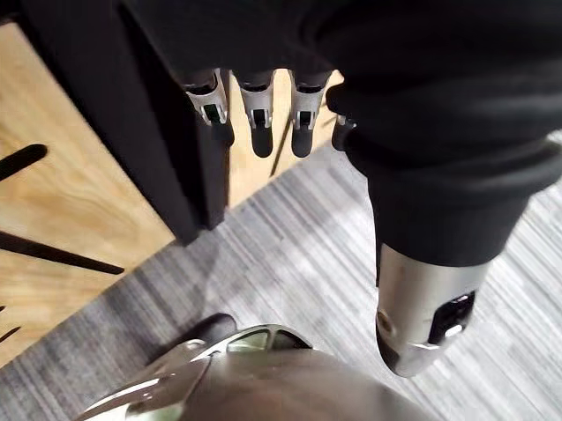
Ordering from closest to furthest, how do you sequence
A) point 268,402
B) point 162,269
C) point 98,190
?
1. point 268,402
2. point 98,190
3. point 162,269

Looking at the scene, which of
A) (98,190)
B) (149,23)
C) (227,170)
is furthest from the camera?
(227,170)

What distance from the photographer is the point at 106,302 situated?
0.58m

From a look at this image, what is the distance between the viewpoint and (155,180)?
0.36 metres

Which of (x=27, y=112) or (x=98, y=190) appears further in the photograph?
(x=98, y=190)

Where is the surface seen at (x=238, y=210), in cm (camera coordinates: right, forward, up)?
(-11.3, 71.3, 0.1)

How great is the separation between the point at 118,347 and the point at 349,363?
1.709ft

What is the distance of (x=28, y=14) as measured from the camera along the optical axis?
0.14 meters

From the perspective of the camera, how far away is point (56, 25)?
15.6 cm

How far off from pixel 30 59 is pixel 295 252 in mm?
607

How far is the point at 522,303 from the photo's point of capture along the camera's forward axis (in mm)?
770

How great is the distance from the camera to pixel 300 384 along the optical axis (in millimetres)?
148

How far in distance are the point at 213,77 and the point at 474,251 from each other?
0.390ft

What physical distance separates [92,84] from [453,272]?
25.1 centimetres

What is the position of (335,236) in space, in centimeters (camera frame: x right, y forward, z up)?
(15.5, 74.4, -7.4)

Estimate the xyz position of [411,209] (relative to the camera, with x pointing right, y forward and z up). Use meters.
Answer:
(0.035, 0.071, 0.000)

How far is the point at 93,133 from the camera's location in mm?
240

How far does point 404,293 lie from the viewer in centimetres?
9.3

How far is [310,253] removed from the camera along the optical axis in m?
0.71

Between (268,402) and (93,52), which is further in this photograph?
(93,52)

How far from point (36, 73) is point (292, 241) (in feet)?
1.95

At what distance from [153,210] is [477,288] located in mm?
435

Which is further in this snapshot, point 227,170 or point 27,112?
point 227,170
